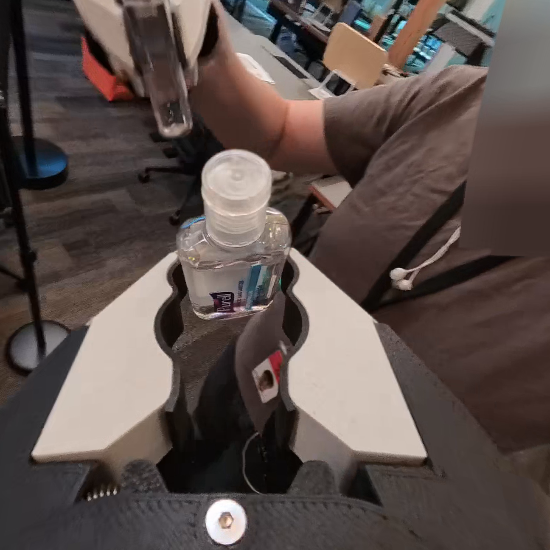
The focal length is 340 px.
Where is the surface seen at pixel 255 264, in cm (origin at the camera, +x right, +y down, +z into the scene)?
(-0.7, -0.3, 10.9)

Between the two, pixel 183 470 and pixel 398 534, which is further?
pixel 183 470

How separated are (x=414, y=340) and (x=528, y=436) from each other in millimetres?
123

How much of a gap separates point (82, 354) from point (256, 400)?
539 millimetres

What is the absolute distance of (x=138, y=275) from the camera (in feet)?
5.495

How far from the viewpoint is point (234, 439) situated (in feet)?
2.390

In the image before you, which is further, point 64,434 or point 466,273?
point 466,273

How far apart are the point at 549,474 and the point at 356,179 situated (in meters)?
2.501

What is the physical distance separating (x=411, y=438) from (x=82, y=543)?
5.8 cm

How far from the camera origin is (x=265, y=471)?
1.982ft

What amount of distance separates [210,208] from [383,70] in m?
3.557

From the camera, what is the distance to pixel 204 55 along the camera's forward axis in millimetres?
223

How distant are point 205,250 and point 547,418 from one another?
36.4 cm

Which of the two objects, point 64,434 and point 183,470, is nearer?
point 64,434

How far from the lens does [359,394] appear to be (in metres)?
0.076

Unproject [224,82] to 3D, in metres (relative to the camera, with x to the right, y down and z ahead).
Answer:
(-0.052, -0.189, 0.338)

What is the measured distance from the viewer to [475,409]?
1.158 ft

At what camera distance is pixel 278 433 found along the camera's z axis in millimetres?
80

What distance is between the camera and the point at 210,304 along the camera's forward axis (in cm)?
12.9

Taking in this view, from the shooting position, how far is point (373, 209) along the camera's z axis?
41.6 cm

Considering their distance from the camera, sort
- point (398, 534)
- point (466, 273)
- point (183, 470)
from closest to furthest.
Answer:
point (398, 534)
point (466, 273)
point (183, 470)

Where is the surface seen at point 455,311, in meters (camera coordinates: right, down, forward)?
(0.173, 0.036, 0.356)

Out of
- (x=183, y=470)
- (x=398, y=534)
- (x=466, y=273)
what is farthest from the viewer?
(x=183, y=470)
